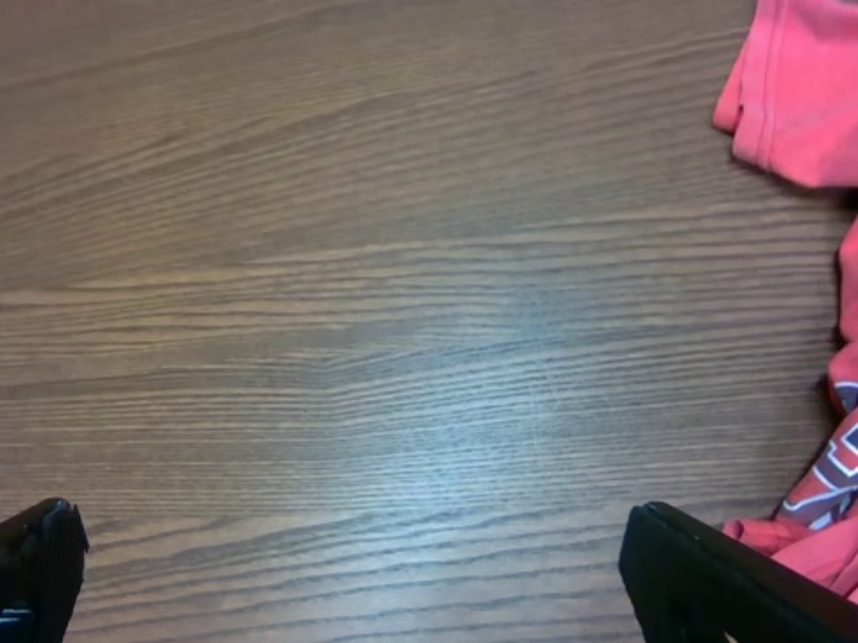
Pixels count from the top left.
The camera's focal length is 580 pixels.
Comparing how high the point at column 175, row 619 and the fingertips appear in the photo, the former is lower.
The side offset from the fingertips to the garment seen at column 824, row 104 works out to 10.4 in right.
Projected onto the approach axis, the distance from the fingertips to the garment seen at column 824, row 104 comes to 10.9 in.
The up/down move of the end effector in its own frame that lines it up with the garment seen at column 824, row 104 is 1.9 in up.
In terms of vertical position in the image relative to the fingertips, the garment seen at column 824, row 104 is further up.
